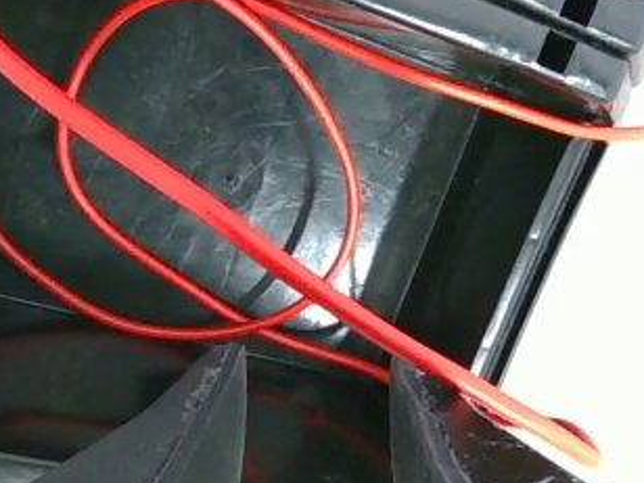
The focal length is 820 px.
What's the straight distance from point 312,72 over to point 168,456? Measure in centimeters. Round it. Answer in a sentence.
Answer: I'd say 15 centimeters.
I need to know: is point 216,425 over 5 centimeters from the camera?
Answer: Yes
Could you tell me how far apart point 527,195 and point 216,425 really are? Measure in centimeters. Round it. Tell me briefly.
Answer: Just about 14 centimeters.
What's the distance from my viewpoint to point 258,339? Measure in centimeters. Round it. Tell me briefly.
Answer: Around 25 centimeters.
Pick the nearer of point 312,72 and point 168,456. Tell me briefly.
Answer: Looks like point 168,456.
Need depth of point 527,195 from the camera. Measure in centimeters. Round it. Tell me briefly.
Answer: 22 centimeters, roughly.
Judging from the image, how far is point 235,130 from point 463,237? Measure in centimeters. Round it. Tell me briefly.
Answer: About 7 centimeters, straight-line.
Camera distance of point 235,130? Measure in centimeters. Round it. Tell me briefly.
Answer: Somewhere near 23 centimeters.
